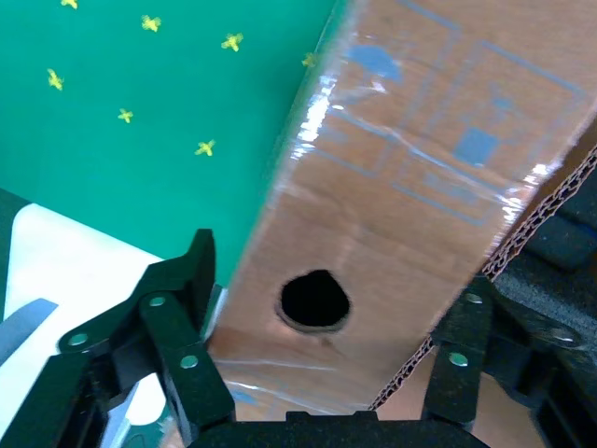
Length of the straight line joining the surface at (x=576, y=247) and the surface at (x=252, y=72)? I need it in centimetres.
I get 33.7 centimetres.
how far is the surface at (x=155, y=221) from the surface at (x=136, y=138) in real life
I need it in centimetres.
Somewhere around 7.8 centimetres.
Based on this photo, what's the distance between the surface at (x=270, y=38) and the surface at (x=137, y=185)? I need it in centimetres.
Just about 17.1 centimetres.
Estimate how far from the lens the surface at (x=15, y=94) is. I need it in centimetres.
33.3 centimetres or so.
